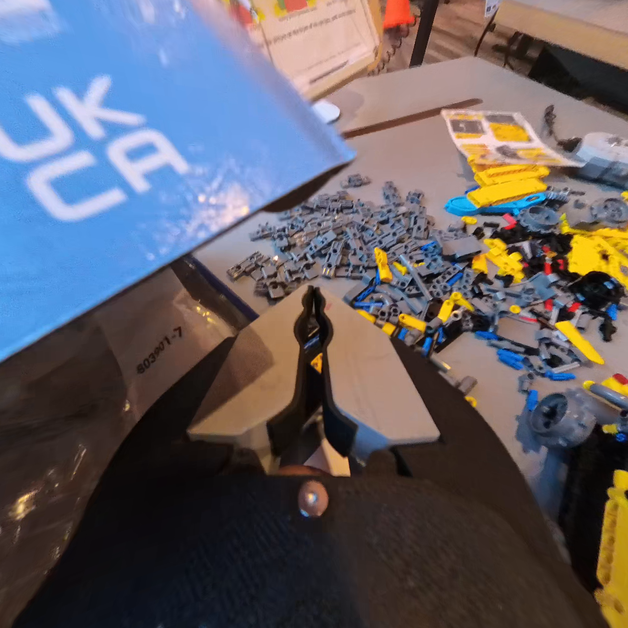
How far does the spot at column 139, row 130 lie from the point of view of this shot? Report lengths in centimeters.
~3.9 cm.
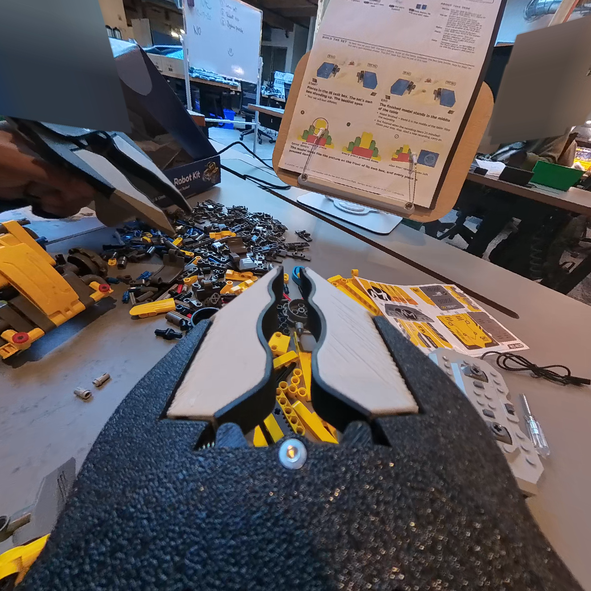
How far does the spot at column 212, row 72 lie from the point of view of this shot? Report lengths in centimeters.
~261.1 cm.
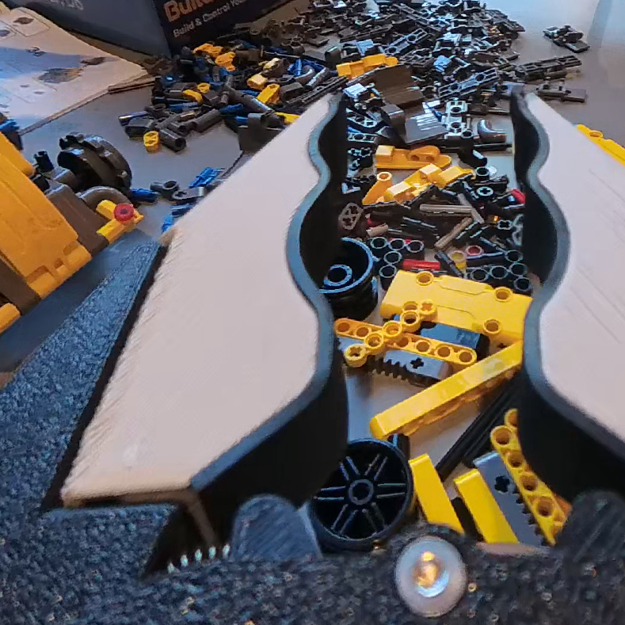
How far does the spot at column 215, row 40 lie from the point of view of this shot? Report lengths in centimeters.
~45.4 cm.
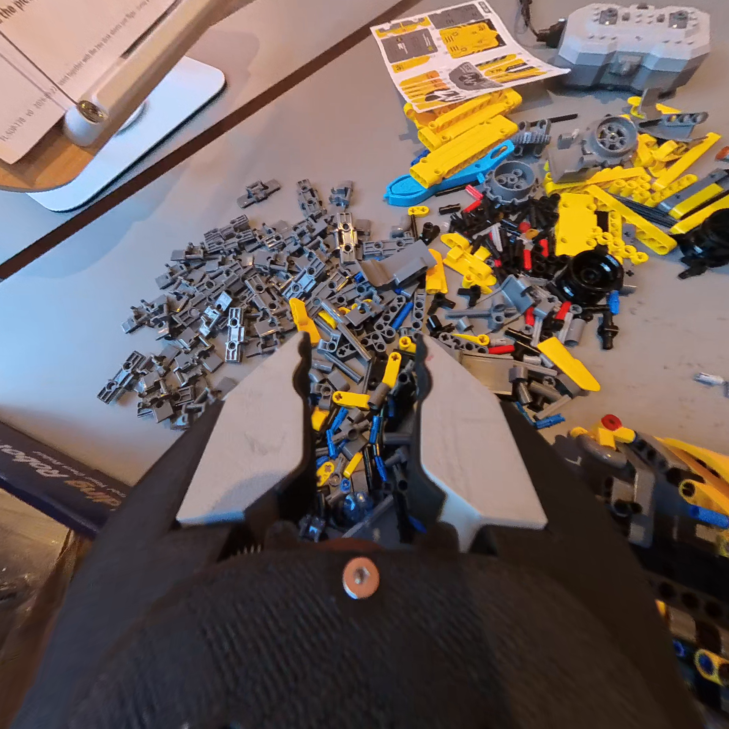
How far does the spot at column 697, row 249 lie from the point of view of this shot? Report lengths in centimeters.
~19.9 cm.
